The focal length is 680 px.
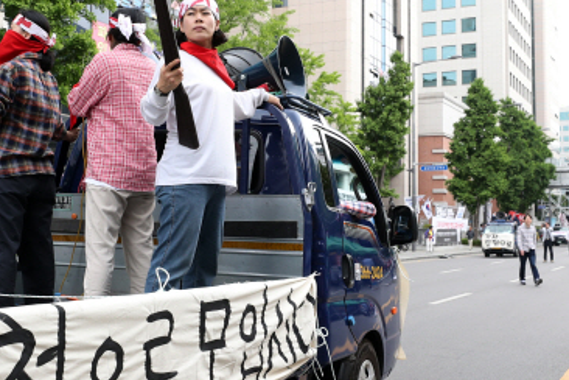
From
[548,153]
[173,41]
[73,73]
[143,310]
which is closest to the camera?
[143,310]

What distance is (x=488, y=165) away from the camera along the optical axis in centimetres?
4796

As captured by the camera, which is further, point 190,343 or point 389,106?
point 389,106

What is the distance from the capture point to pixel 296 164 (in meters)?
3.55

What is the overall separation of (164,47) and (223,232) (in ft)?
3.86

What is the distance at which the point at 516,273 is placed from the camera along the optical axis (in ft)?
70.9

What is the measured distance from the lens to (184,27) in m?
3.35

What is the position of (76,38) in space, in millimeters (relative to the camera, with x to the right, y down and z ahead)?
(-4818, -3520, 15500)

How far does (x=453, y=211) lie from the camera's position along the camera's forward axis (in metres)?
52.1

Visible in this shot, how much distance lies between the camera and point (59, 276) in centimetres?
414

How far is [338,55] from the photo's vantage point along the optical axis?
43.7 meters

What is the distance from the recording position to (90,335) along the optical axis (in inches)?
78.6

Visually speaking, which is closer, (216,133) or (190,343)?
(190,343)

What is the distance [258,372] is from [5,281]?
4.18ft

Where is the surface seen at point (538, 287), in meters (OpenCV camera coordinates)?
(6.14, 2.36, 16.87)

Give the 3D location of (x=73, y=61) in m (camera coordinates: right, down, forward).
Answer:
(-5.04, -3.07, 15.96)

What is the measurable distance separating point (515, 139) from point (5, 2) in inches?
1937

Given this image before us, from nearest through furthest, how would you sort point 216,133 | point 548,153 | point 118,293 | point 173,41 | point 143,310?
1. point 143,310
2. point 173,41
3. point 216,133
4. point 118,293
5. point 548,153

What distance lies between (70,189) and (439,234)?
137ft

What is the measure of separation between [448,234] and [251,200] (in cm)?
4423

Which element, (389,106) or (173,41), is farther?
(389,106)

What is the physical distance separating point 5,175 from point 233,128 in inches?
45.7

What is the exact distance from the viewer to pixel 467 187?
49.0m
